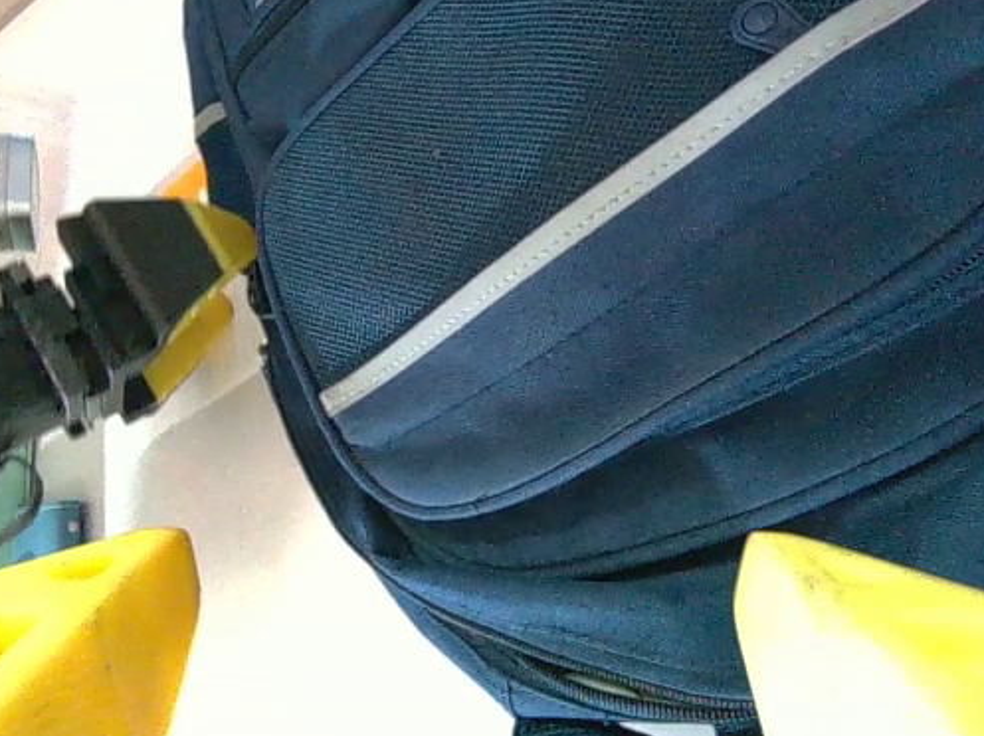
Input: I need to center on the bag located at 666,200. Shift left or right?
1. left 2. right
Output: 2
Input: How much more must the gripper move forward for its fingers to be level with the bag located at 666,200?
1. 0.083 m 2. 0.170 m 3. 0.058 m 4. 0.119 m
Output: 4
